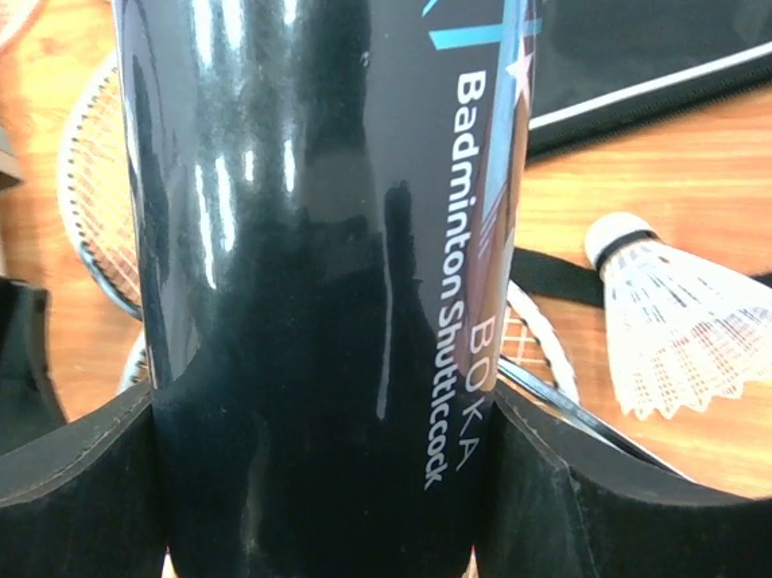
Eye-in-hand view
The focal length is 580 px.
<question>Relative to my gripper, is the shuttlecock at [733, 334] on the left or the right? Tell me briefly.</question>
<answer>Right!</answer>
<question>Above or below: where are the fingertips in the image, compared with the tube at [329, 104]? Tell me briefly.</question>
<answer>The fingertips appear below the tube at [329, 104] in the image.</answer>
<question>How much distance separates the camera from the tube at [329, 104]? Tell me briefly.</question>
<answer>Close to 69 mm.</answer>
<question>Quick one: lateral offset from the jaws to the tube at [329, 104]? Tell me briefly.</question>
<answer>Should be 7 mm to the right.</answer>
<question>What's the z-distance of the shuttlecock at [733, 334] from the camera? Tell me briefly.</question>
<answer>It's roughly 208 mm from the lens.</answer>
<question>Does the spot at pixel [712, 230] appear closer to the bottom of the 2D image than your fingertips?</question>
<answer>No.</answer>
